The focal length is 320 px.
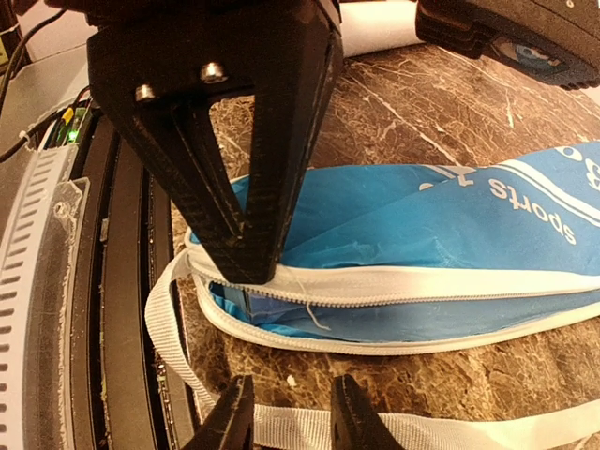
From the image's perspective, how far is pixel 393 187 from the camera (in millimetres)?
156

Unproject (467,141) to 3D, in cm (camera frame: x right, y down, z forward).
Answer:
(14.9, -7.2, 23.9)

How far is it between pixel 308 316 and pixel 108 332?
0.319 feet

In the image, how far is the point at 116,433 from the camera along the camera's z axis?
0.334ft

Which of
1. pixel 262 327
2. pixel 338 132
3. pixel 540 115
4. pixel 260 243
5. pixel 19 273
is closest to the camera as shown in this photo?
pixel 260 243

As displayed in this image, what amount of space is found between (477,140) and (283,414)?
0.26 meters

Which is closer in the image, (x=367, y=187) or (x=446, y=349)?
(x=446, y=349)

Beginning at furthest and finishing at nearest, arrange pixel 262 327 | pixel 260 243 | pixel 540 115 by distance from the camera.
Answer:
pixel 540 115
pixel 262 327
pixel 260 243

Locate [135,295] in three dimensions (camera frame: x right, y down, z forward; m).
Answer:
(-0.077, 0.035, 0.144)

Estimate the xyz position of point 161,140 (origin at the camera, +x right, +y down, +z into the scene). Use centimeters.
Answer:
(-3.6, -2.4, 8.3)

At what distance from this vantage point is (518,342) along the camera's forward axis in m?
0.13

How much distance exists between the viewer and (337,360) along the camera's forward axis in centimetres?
12.9

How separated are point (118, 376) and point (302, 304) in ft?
0.30

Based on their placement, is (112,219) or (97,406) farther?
(112,219)

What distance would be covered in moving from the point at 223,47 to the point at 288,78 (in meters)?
0.02

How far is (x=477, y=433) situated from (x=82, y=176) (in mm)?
280

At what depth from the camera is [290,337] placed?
0.12 metres

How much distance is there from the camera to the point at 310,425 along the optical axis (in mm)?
109

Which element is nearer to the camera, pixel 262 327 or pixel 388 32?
pixel 262 327

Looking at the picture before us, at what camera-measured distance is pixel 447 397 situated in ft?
0.38

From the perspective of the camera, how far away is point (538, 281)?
11.7 cm

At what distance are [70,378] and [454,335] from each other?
17.4cm

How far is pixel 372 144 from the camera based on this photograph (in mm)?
225
